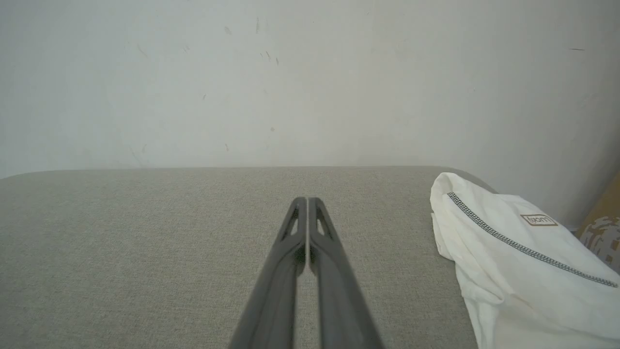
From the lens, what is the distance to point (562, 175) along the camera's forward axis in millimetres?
612

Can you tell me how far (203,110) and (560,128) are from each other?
864 mm

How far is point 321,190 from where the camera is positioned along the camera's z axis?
0.375 meters

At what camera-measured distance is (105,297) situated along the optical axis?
0.215 metres

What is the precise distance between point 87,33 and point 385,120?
0.680 metres

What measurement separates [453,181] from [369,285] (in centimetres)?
18.1

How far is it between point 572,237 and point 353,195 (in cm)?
26.0

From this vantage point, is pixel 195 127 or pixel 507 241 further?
pixel 195 127

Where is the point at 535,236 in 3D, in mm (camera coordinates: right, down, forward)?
(257, 72, 257)

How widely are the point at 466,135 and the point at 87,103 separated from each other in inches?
36.55

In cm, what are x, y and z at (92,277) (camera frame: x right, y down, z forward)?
(-22.0, 10.7, 23.3)

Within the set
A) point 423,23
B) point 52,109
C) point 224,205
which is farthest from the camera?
point 52,109

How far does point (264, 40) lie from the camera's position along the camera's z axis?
1.579 feet

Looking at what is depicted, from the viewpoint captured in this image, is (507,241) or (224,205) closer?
(507,241)

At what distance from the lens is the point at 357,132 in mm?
571

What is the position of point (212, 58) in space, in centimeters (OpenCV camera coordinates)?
(-20.3, -24.4, 50.1)

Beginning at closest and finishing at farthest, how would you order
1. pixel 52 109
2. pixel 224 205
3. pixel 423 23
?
pixel 224 205
pixel 423 23
pixel 52 109

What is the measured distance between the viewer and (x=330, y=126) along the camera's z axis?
0.567 m

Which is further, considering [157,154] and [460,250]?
[157,154]

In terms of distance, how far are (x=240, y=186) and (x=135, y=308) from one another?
214mm

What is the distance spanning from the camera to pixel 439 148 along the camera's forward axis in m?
0.585

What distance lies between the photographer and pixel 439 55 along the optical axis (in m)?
0.484

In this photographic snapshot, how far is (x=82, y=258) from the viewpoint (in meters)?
0.254
